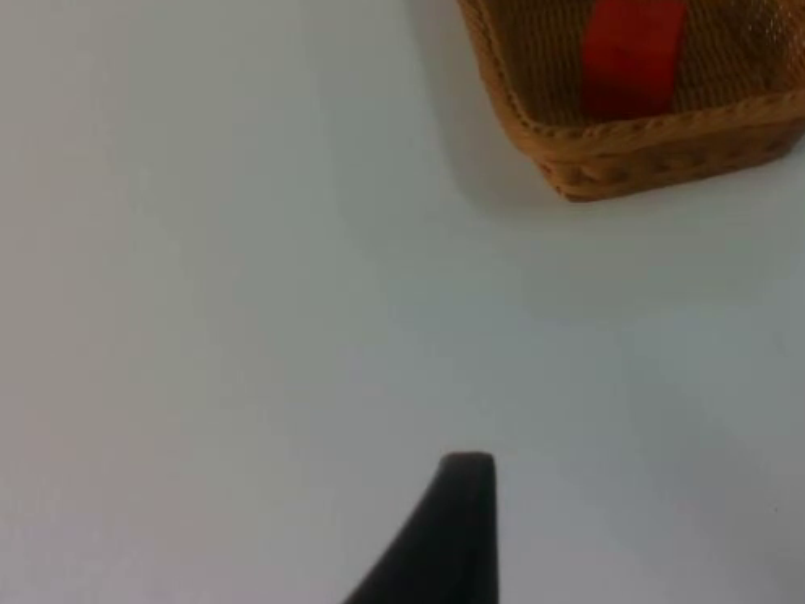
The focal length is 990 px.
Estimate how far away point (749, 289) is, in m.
0.494
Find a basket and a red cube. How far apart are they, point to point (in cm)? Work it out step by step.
Basket: pixel (650, 146), depth: about 48.2 cm
Red cube: pixel (632, 51), depth: about 51.7 cm
Gap across the image: about 5.3 cm
Depth gap = 51.7 - 48.2 = 3.5 cm
Total distance = sqrt(gap across the image^2 + depth gap^2) = sqrt(5.3^2 + 3.5^2) = 6.4 cm
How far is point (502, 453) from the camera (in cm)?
43.8
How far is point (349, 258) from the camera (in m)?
0.511
